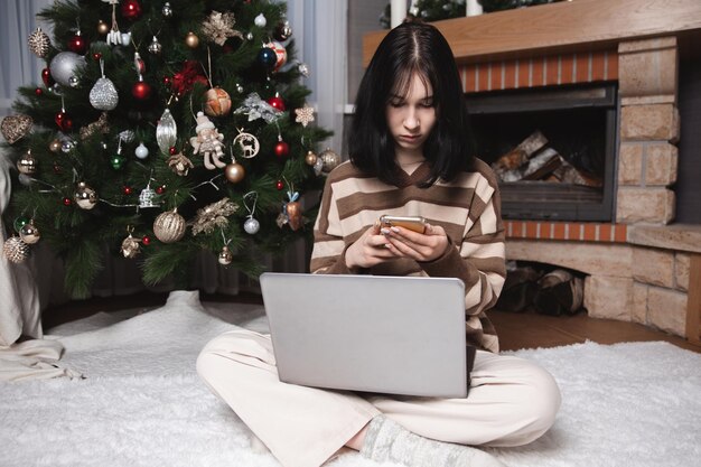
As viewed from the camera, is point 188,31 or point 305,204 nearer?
point 188,31

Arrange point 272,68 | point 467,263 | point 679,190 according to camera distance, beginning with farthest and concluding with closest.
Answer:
point 679,190
point 272,68
point 467,263

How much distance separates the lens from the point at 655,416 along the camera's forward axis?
1.16m

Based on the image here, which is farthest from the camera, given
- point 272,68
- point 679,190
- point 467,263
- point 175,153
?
point 679,190

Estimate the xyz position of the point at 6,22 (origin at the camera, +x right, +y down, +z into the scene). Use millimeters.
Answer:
(-1172, -717, 2111)

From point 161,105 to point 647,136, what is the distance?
4.86ft

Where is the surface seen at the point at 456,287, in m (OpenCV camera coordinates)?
(0.13, 0.07, 0.77)

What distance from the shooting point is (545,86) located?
6.99 ft

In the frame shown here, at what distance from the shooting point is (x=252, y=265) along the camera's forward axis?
5.37ft

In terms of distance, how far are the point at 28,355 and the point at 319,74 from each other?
1.47m

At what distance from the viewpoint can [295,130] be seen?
68.4 inches

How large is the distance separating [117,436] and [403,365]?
21.4 inches

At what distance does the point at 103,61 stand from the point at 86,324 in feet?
2.60

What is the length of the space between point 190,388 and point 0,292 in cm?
59

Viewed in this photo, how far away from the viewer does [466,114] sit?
1155mm

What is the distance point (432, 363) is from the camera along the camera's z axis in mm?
844

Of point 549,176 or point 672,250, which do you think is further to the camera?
point 549,176

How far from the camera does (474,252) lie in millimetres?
1145

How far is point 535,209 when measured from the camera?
7.20 ft

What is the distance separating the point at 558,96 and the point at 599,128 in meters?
0.29

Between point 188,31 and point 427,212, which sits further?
point 188,31

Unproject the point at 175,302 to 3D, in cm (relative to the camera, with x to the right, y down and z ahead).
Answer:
(-52, 21, 185)

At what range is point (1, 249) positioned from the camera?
153 cm
